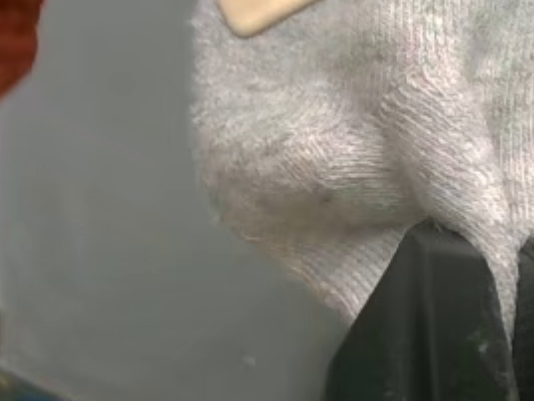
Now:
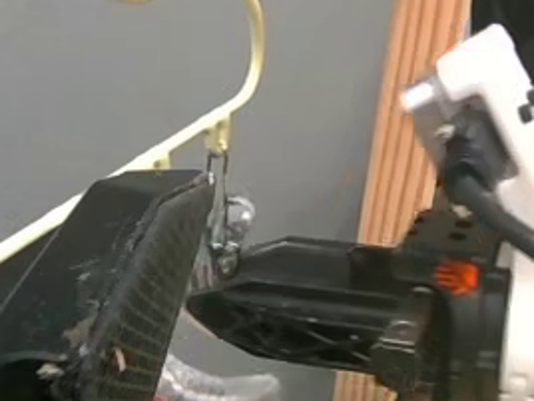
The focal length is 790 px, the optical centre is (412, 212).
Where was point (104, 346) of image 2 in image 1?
on the gripper
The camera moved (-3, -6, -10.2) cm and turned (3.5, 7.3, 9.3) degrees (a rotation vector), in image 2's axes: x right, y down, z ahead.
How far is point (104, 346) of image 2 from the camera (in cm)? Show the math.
Same point in image 1: it moves with the camera, so can't triangulate
Estimated depth: about 6.4 cm
